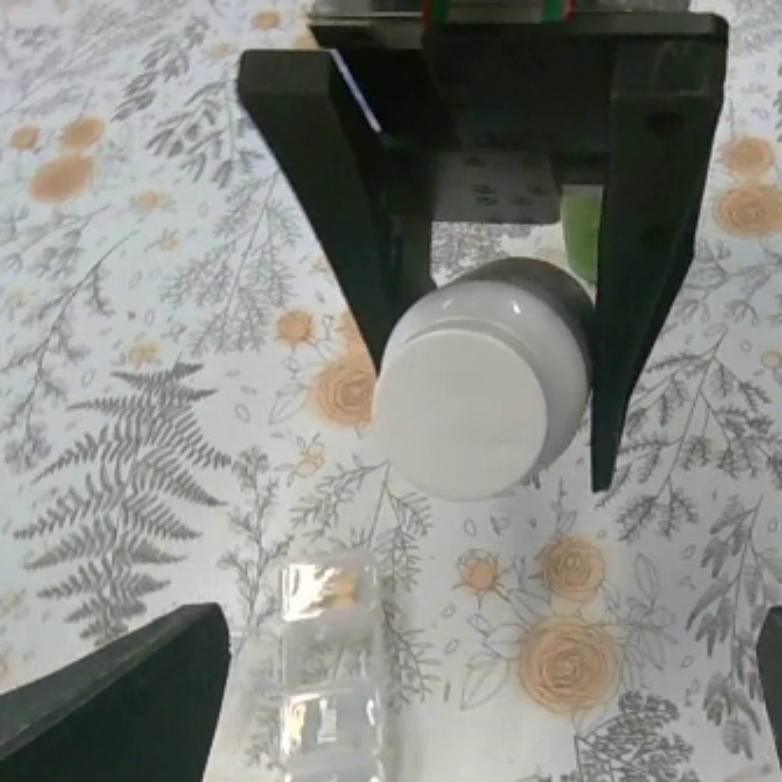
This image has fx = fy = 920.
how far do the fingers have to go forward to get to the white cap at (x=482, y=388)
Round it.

6cm

